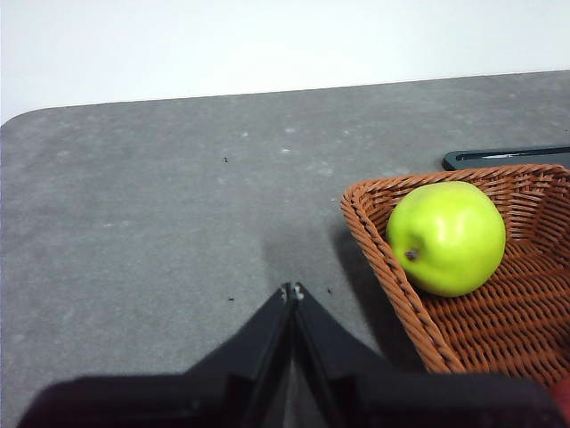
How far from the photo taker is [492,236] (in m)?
0.25

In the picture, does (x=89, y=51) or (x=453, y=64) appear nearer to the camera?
(x=89, y=51)

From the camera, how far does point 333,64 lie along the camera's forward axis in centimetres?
73.5

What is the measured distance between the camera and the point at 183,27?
659mm

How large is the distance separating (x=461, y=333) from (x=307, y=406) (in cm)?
18.4

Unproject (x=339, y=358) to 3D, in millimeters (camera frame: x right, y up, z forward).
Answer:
(10, -30, 84)

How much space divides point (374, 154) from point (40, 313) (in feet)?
1.26

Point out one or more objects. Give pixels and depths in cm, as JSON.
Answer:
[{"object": "green apple", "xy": [446, 238], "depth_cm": 23.7}, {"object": "basket", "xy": [374, 242], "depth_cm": 24.7}]

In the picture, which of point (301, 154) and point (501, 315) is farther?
point (301, 154)

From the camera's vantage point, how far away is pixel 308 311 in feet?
0.35

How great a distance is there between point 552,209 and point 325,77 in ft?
1.68

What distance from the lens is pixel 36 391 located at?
237mm

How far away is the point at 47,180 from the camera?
46.6cm

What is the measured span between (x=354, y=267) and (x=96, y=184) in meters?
0.31

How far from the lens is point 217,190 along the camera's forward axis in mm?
437

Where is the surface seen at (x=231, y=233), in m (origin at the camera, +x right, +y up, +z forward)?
(-0.055, -0.017, 0.369)

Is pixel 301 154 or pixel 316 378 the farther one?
pixel 301 154

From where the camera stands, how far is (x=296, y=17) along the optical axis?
26.75 inches
